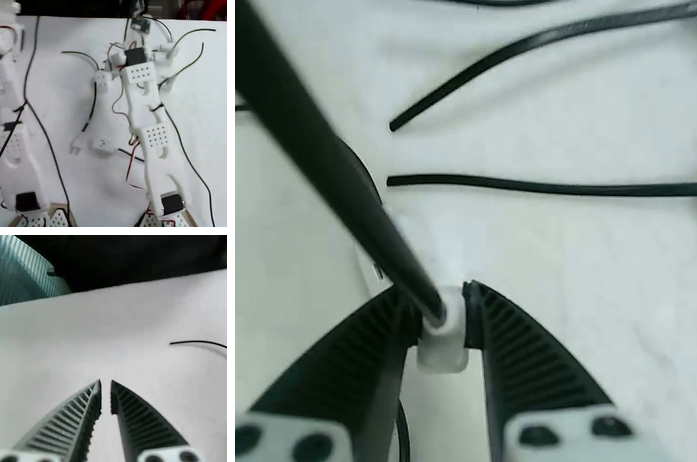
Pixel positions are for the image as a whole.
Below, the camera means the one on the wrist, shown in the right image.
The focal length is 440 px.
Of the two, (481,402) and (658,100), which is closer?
(658,100)

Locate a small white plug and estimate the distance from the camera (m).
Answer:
(440, 343), 0.120 m

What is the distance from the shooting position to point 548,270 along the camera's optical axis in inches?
7.34

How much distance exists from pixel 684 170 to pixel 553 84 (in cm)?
6.1

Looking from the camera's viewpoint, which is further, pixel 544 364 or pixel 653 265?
pixel 653 265

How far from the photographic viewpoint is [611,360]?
0.604 ft

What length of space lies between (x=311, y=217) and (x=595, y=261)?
13.1 centimetres

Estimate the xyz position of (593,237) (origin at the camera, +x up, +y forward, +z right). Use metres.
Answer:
(-0.003, 0.181, 0.052)

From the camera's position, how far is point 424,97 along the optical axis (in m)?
0.191

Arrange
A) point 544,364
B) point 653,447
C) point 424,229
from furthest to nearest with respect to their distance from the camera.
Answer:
point 424,229 > point 544,364 > point 653,447

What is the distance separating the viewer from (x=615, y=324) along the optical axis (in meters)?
0.182

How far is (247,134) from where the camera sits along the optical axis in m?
0.212

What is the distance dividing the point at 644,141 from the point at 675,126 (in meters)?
0.012

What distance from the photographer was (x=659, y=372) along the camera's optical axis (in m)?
0.180

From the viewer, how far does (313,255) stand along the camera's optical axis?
21.1cm

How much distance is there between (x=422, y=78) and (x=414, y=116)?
0.054 feet

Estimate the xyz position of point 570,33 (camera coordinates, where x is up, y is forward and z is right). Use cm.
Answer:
(7.4, 16.5, 3.9)

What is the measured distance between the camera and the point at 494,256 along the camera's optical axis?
19.1cm
